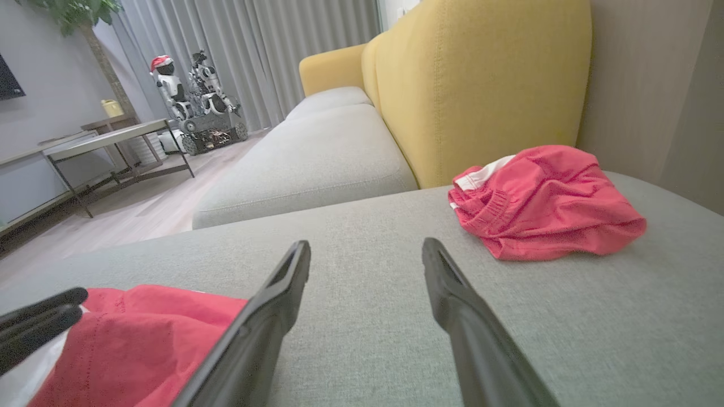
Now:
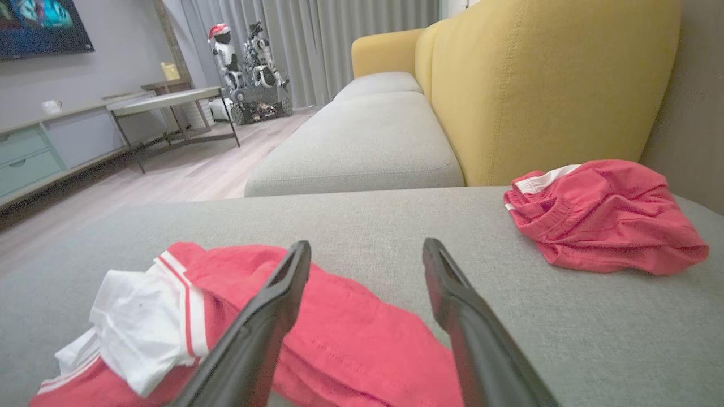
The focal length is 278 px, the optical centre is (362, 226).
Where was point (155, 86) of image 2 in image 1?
[97, 125]
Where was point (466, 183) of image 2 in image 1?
[419, 186]
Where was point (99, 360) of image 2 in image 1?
out of view
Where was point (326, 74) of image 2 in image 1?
[277, 95]
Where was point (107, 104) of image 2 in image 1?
[44, 149]
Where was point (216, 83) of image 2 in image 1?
[163, 116]
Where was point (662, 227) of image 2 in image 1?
[599, 206]
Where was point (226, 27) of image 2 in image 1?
[168, 58]
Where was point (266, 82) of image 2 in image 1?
[216, 109]
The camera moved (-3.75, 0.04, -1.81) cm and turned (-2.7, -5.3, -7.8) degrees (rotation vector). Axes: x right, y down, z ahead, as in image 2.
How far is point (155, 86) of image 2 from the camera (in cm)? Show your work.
In image 1: (97, 125)
Lens distortion: too large to triangulate
Estimated depth: about 247.6 cm
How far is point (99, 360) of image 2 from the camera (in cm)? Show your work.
In image 1: out of view, so can't triangulate
Estimated depth: about 22.2 cm
